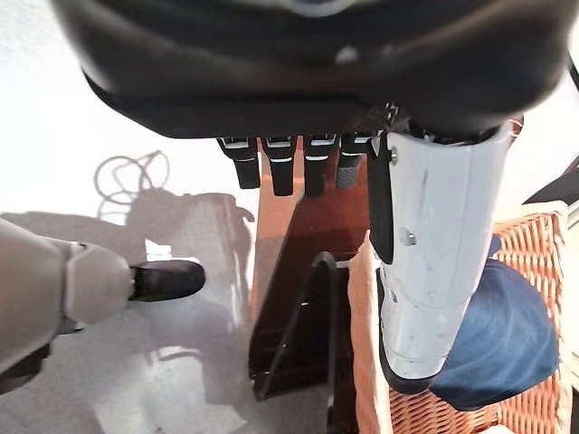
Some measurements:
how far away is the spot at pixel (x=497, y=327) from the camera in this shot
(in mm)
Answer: From where the picture was taken, the spot at pixel (x=497, y=327) is about 179mm away.
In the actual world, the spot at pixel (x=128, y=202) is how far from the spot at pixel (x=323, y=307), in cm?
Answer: The real-world distance between the spot at pixel (x=128, y=202) and the spot at pixel (x=323, y=307) is approximately 34.7cm.
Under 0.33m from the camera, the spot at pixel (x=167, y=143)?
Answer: No.
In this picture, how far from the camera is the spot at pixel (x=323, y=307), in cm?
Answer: Looking through the camera, the spot at pixel (x=323, y=307) is about 31.3cm away.
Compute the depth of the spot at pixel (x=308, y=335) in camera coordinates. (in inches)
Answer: The camera sees the spot at pixel (x=308, y=335) at a depth of 14.2in.
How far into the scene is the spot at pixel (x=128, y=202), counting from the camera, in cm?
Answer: The depth of the spot at pixel (x=128, y=202) is 45.5cm.
